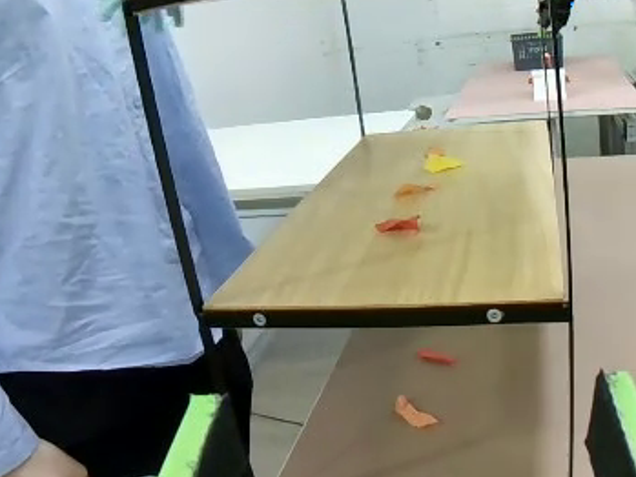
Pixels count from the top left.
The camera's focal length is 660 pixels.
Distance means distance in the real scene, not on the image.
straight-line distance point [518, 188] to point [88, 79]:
36.2 cm.
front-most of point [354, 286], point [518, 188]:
Point [354, 286].
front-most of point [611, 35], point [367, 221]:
Point [367, 221].
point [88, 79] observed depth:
52.6 cm.
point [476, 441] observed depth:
45.8 cm.
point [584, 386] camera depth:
48.7 cm.
